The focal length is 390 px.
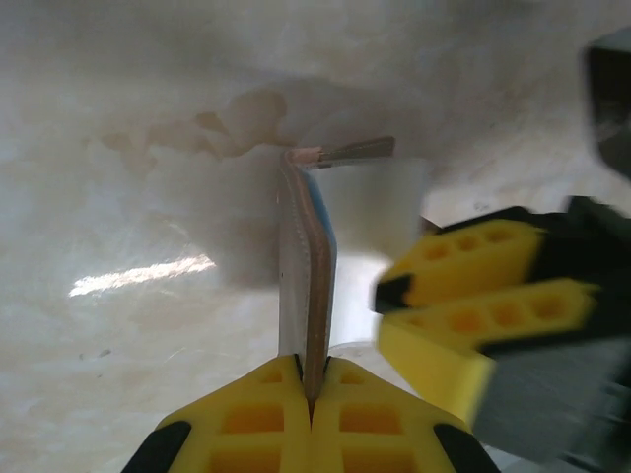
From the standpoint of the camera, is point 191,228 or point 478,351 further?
point 191,228

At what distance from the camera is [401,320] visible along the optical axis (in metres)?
0.126

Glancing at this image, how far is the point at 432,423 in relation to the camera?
0.062m

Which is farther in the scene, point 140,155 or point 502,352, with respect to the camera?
point 140,155

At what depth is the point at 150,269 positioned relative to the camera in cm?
17.7

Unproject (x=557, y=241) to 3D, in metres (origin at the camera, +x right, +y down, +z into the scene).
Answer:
(0.087, 0.001, 0.134)

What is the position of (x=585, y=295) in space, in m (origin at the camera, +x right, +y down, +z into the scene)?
(0.077, 0.016, 0.108)

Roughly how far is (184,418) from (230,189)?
0.125 m

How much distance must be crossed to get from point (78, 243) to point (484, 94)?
216 millimetres

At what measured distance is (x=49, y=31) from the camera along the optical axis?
129 mm

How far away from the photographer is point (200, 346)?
0.676ft

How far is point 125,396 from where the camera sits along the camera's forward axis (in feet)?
0.658

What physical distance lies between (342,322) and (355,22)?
13.0 centimetres

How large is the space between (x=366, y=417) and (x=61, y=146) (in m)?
0.143

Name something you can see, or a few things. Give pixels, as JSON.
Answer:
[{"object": "card holder", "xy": [308, 286]}]

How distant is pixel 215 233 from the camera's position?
0.599 ft

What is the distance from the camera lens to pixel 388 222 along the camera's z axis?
15.8cm

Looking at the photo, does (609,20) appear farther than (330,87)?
Yes
